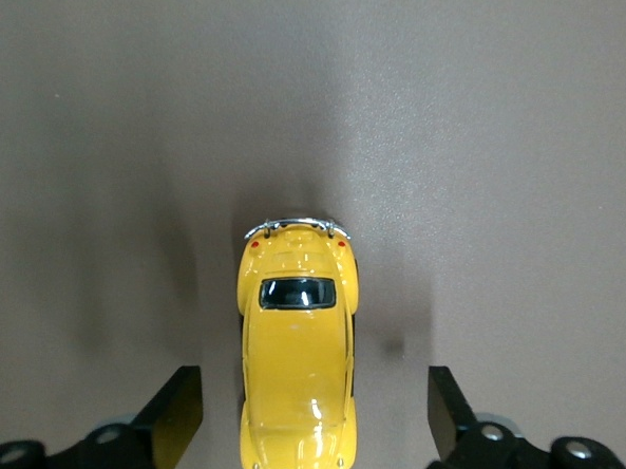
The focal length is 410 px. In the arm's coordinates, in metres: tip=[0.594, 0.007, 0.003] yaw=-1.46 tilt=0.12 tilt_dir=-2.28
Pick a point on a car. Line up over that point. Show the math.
Car: at (296, 357)
Spot straight below the gripper: (315, 376)
Error right in the image: about -0.007 m
Error up in the image: about 0.022 m
Image right, in the arm's axes = (cos(yaw), sin(yaw)) = (cos(-1.46), sin(-1.46)) = (0.111, -0.994)
Image up, in the arm's axes = (-sin(yaw), cos(yaw)) = (0.994, 0.111)
Move = error right * image right + error up * image up = -0.007 * (0.111, -0.994) + 0.022 * (0.994, 0.111) = (0.021, 0.009) m
Goal = tip + move = (0.594, 0.007) + (0.021, 0.009) = (0.615, 0.016) m
Length of the move = sqrt(0.021^2 + 0.009^2) = 0.023 m
Lined up before moving (within 0.02 m)? 0.023 >= 0.02, so no
